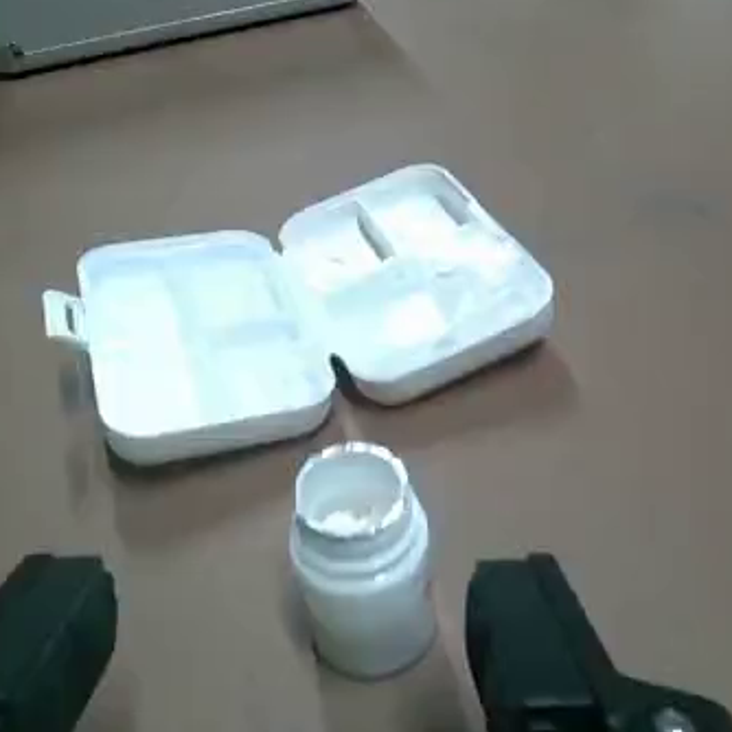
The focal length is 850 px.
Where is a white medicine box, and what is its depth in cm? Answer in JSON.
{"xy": [211, 334], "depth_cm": 29.9}
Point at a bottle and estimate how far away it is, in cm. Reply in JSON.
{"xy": [362, 520], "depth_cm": 19.6}
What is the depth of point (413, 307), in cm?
29.3
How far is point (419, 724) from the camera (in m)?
0.201
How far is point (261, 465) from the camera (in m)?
0.269
